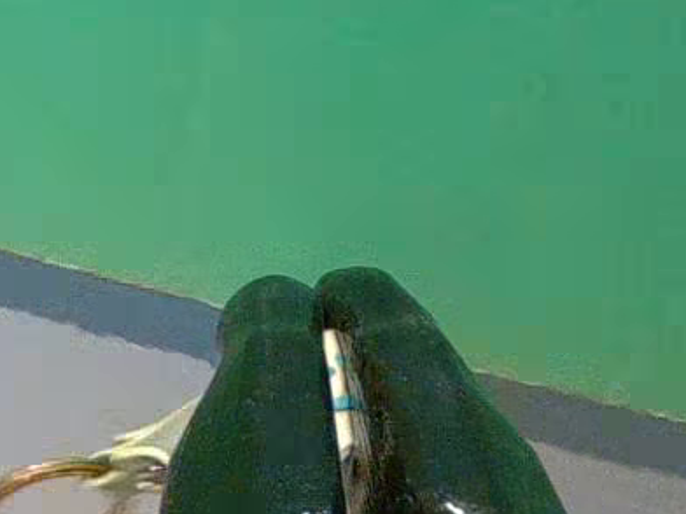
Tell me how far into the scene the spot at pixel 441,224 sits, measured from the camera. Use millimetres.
174 mm
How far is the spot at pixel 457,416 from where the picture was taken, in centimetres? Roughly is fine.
7 cm
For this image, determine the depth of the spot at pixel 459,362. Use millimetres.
78 mm
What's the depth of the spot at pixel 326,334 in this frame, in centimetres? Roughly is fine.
9 cm
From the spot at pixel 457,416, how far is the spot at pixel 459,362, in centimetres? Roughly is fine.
1 cm
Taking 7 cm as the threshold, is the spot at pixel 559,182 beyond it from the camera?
Yes
